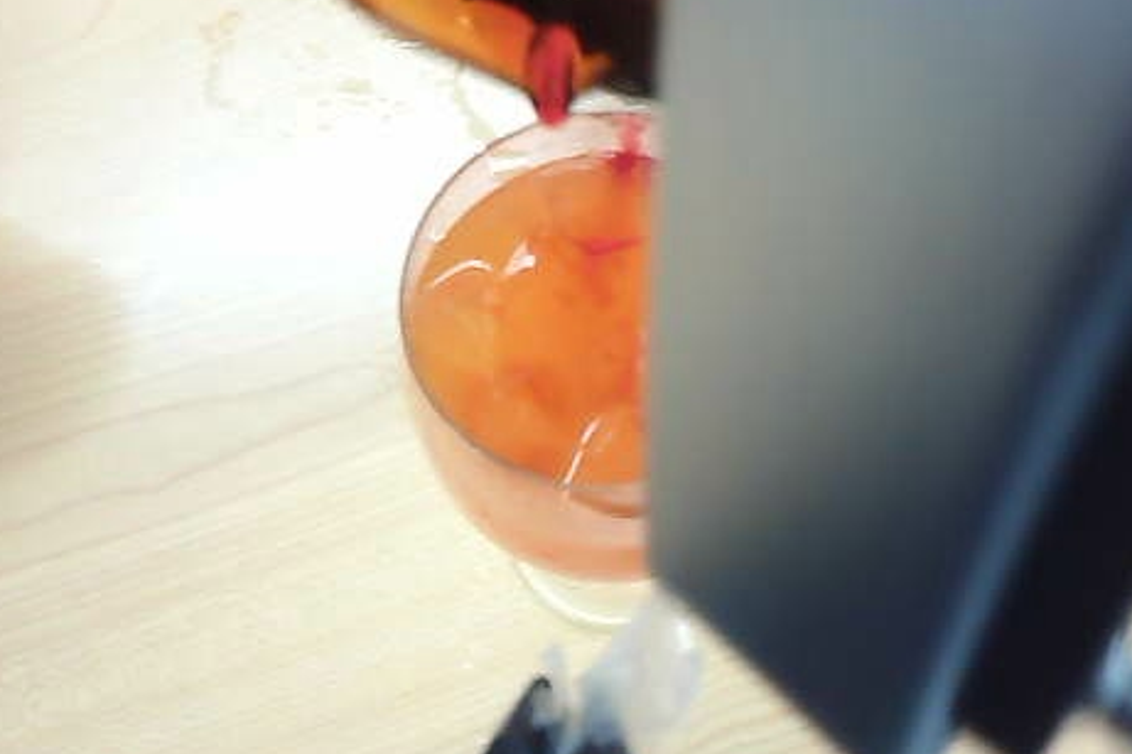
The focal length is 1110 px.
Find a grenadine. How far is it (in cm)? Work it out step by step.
Position in the image: (556, 72)
Opposite edges: (546, 121), (557, 26)
Span in the image = √((557 - 546)² + (121 - 26)²) = 96 px
True span ≈ 1.1 cm
Depth = focal length × true span / span in the image = 1110 × 1.1 / 96 = 12.7 cm
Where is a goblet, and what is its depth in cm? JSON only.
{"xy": [529, 349], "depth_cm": 18.6}
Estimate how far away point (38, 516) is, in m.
0.353
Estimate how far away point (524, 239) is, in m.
0.191
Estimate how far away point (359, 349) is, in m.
0.376
